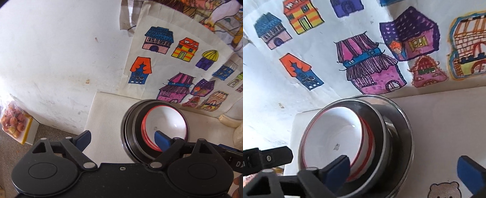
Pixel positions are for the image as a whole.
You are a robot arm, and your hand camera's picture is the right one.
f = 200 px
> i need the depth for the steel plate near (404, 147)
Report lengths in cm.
22
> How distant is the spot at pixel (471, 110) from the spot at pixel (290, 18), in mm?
249
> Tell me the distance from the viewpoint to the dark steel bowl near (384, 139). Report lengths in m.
0.20
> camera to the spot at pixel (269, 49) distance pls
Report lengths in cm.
25
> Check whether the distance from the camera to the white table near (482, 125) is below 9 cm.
No.
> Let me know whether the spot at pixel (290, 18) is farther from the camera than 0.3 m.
No.
